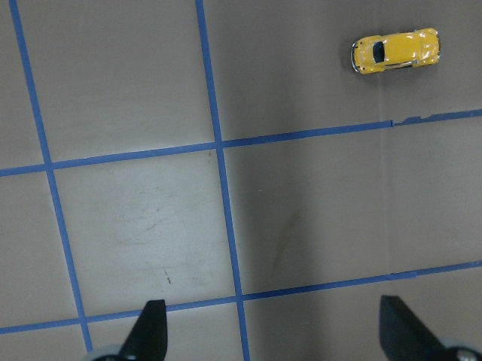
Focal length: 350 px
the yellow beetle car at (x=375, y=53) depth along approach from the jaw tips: 32.4 cm
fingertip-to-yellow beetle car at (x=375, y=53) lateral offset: 15.9 cm to the right
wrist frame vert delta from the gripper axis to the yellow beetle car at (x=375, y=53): 19.2 cm up
